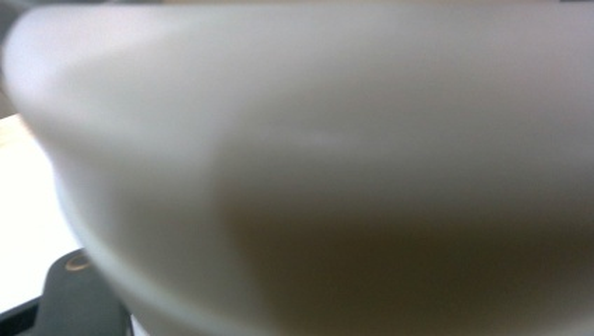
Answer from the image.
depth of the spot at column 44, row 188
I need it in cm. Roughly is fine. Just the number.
18
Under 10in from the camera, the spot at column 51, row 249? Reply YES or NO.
YES
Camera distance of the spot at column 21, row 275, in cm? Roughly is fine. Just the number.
14
